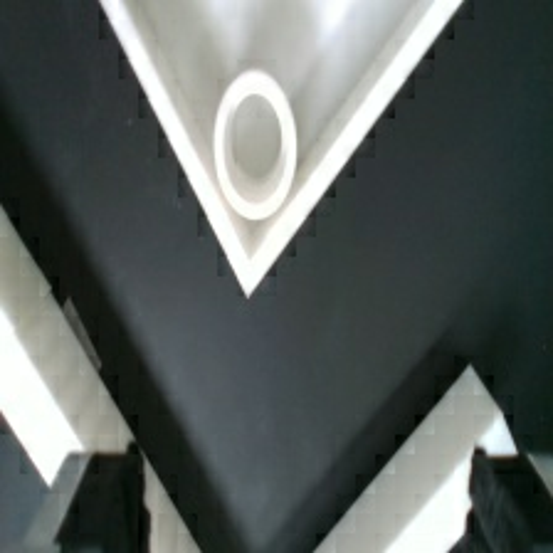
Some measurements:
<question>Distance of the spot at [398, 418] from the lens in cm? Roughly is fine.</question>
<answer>21 centimeters</answer>
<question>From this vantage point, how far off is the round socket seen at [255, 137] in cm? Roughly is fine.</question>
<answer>18 centimeters</answer>
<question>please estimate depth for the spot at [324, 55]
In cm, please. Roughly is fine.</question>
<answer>17 centimeters</answer>
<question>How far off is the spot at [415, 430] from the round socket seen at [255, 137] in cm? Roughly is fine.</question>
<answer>12 centimeters</answer>
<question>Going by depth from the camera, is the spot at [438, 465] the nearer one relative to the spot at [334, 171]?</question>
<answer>no</answer>
